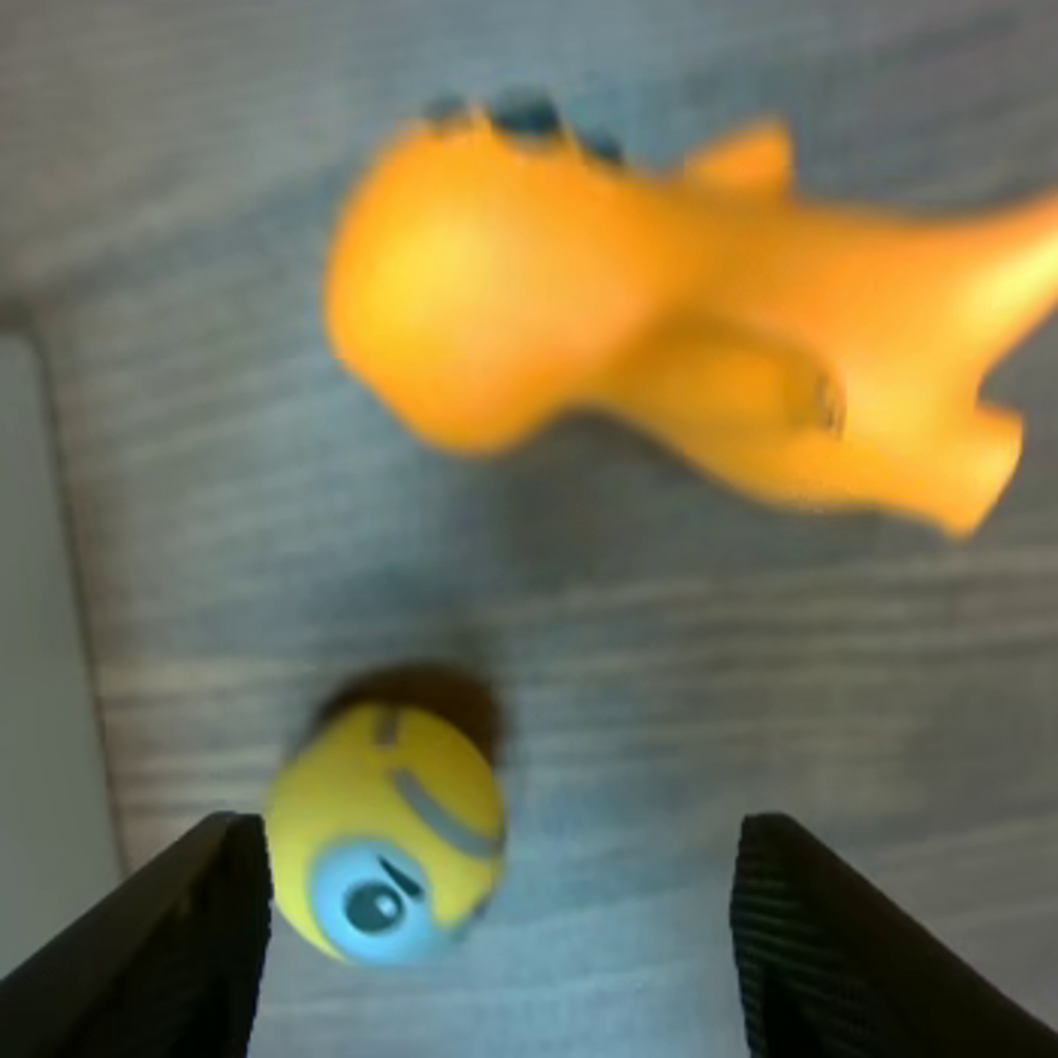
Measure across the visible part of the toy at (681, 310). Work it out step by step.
True size ≈ 13.0 cm
Endpoints: (326, 282), (1021, 338)
Size in the image = sqrt((1021 - 326)^2 + (338 - 282)^2) = 697 px
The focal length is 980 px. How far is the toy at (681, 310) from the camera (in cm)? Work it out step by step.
Distance = focal length * true size / size in the image = 980 * 13.0 / 697 = 18.3 cm
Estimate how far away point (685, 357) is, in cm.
16.7
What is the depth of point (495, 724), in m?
0.256
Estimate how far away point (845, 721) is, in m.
0.251
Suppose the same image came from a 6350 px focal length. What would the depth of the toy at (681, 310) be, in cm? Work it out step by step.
Distance = focal length * true size / size in the image = 6350 * 13.0 / 697 = 118.4 cm
